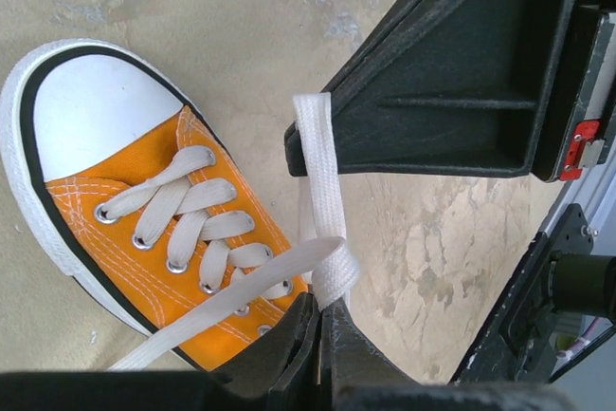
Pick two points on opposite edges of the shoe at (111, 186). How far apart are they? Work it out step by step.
Physical span: about 8.3 cm
Opposite edges: (38, 240), (204, 121)
Apparent span = sqrt((204 - 38)^2 + (240 - 121)^2) = 204 px
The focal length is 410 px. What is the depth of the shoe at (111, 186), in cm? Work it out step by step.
Depth = focal length * physical span / apparent span = 410 * 8.3 / 204 = 16.7 cm
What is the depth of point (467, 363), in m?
0.368
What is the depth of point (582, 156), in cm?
12.3
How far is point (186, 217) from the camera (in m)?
0.173
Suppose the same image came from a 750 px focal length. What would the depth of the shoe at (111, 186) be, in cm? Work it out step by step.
Depth = focal length * physical span / apparent span = 750 * 8.3 / 204 = 30.5 cm
